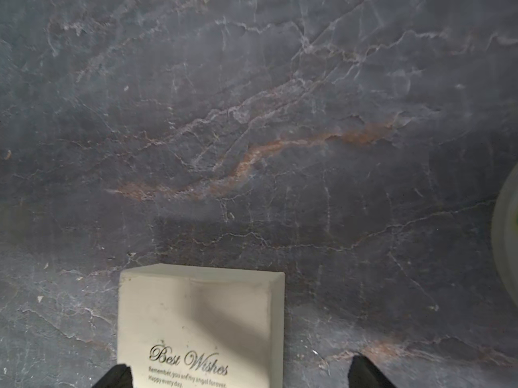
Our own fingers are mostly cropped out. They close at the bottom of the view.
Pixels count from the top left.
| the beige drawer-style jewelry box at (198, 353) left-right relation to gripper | left |
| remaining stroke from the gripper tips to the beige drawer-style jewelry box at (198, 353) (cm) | 2.4 |
